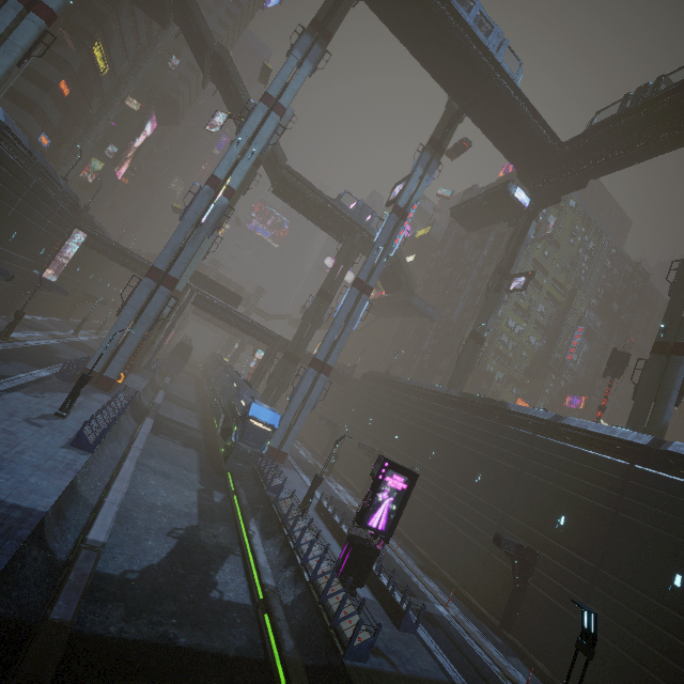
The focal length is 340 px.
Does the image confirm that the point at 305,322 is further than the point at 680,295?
Yes

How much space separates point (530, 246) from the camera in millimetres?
59656

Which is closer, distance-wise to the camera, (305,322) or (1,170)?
(1,170)

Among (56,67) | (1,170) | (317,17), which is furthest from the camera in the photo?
(56,67)

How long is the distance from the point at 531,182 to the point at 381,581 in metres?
43.9

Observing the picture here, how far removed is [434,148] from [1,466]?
41786 mm

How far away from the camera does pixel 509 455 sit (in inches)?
1019

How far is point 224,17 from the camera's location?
229 ft

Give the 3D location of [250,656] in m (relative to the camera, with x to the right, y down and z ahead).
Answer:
(-2.93, 10.08, 10.95)

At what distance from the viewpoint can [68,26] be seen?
38375mm

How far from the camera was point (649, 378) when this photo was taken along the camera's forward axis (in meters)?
24.8

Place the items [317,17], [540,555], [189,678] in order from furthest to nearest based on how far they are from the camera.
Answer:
[317,17] → [540,555] → [189,678]

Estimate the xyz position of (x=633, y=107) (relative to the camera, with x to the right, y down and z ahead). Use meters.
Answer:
(25.72, -20.72, 30.20)

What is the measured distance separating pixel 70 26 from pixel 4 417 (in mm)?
47859

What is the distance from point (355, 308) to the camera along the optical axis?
33938mm

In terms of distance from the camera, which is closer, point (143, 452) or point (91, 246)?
point (143, 452)

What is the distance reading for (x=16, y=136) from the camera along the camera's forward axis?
2361cm

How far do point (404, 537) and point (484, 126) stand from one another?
42.3 meters

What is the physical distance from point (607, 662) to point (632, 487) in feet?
27.7

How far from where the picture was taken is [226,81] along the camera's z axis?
40.5 m

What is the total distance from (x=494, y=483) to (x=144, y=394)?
3253cm

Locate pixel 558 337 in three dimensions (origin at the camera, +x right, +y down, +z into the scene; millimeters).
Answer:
(38463, -855, 60781)

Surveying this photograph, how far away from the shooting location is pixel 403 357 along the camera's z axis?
6322cm
